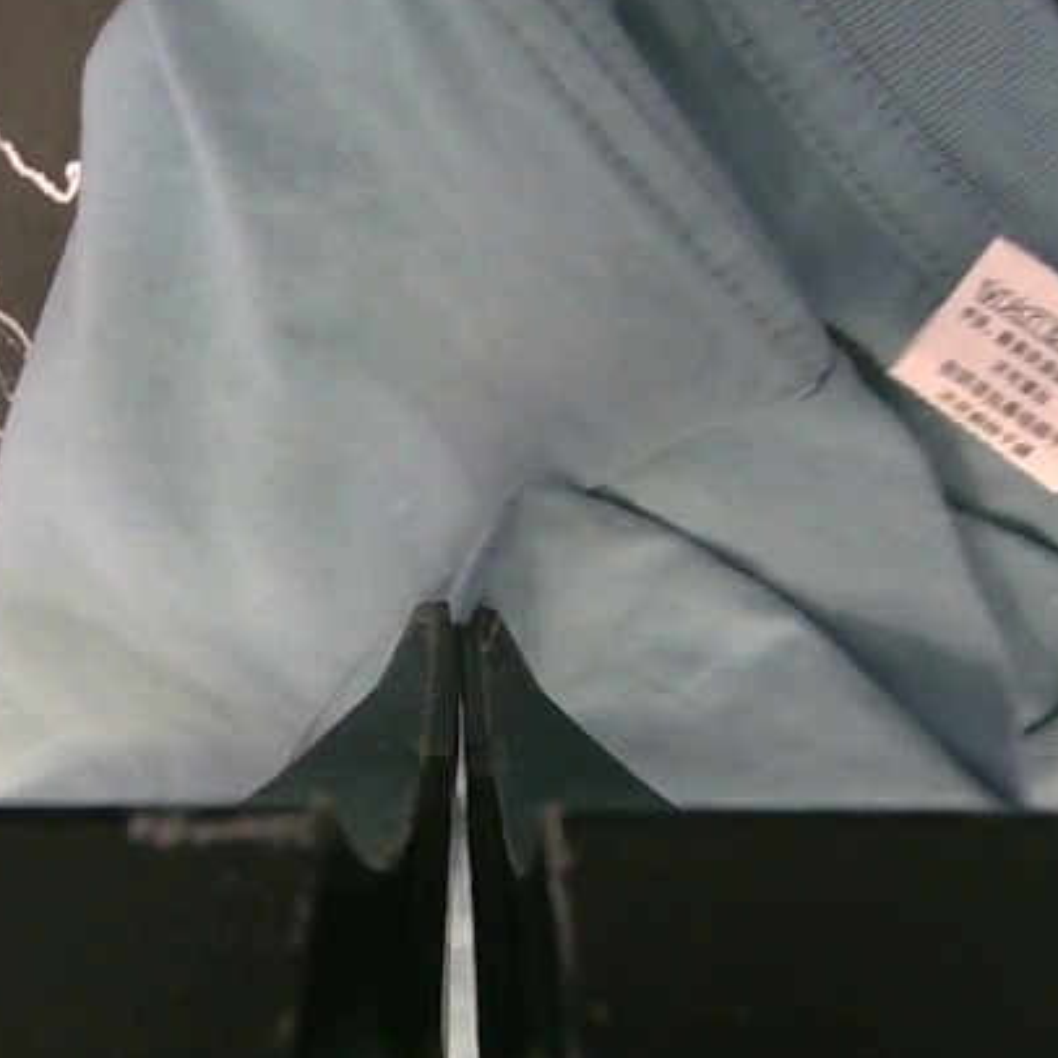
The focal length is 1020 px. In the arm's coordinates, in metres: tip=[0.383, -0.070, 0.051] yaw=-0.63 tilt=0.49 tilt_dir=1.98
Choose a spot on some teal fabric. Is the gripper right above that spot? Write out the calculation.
Teal fabric: at (532, 196)
Where the gripper would land: (545, 502)
Offset right in the image ≈ 0.000 m
Offset up in the image ≈ 0.056 m
Image right, in the arm's axes = (cos(yaw), sin(yaw)) = (cos(-0.63), sin(-0.63)) = (0.808, -0.589)
Image up, in the arm's axes = (-sin(yaw), cos(yaw)) = (0.589, 0.808)
Move = offset right × image right + offset up × image up = 0.000 × (0.808, -0.589) + 0.056 × (0.589, 0.808) = (0.033, 0.045) m
New position = tip + move = (0.383, -0.070) + (0.033, 0.045) = (0.416, -0.025) m
Distance to move = √(0.033² + 0.045²) = 0.056 m
Lined up (within 0.02 m)? 0.056 ≥ 0.02, so no
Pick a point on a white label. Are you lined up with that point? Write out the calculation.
White label: at (1025, 360)
Where the gripper would land: (545, 502)
Offset right in the image ≈ 0.063 m
Offset up in the image ≈ 0.046 m
Image right, in the arm's axes = (cos(yaw), sin(yaw)) = (cos(-0.63), sin(-0.63)) = (0.808, -0.589)
Image up, in the arm's axes = (-sin(yaw), cos(yaw)) = (0.589, 0.808)
Move = offset right × image right + offset up × image up = 0.063 × (0.808, -0.589) + 0.046 × (0.589, 0.808) = (0.078, 0.000) m
New position = tip + move = (0.383, -0.070) + (0.078, 0.000) = (0.461, -0.070) m
Distance to move = √(0.078² + 0.000²) = 0.078 m
Lined up (within 0.02 m)? 0.078 ≥ 0.02, so no
